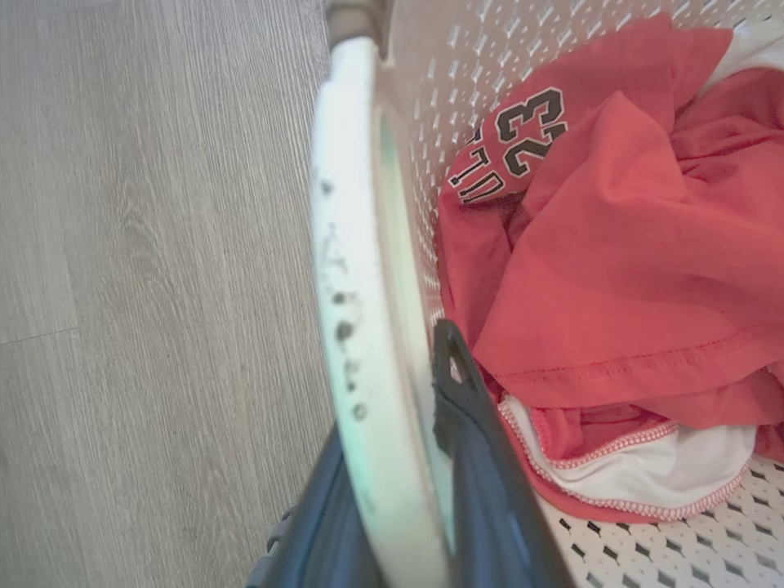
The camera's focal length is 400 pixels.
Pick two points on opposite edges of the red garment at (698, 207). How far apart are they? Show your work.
Actual size ≈ 15.9 cm
Edges: (692, 425), (704, 30)
Size in the image = √((704 − 692)² + (425 − 30)²) = 395 px
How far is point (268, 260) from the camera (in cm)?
37.3
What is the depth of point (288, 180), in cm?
37.9
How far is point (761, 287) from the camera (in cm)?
12.9
